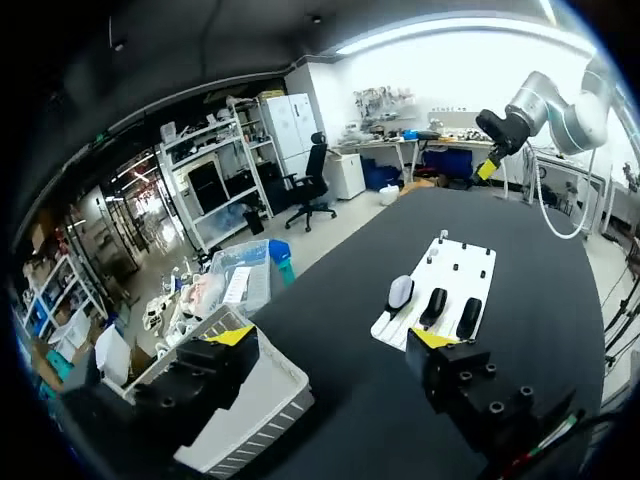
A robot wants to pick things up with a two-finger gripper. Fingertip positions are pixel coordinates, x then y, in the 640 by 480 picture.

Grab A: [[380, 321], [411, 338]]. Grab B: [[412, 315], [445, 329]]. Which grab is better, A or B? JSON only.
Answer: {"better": "B", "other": "misses"}

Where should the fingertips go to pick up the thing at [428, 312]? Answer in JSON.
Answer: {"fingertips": [[419, 310], [446, 320]]}

